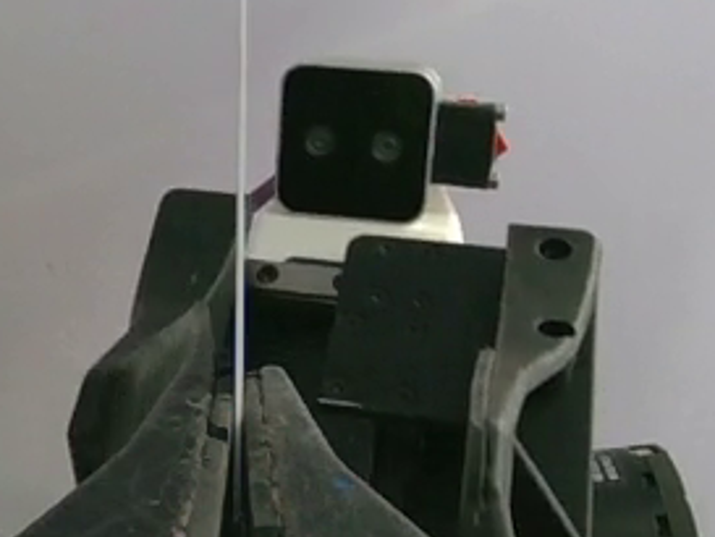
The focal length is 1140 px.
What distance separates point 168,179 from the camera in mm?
754

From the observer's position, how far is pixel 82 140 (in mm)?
765

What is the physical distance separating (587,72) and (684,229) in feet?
0.388

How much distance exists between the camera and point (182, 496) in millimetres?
96

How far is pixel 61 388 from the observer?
28.80 inches

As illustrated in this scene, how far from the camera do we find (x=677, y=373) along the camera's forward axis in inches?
27.24

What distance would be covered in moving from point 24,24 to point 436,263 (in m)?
0.600

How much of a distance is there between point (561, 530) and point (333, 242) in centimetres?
9.7

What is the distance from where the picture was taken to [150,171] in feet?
2.483

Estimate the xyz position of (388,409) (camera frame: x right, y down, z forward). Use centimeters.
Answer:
(0.6, 3.2, 25.6)

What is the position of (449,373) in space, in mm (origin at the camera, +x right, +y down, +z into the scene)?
(20, 24, 259)

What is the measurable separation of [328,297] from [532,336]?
55mm

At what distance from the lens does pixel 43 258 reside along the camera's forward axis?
2.461 ft

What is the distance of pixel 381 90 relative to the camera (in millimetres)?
303

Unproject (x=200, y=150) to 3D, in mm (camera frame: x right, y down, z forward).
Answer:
(-107, -79, 757)

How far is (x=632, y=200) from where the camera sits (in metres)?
0.719
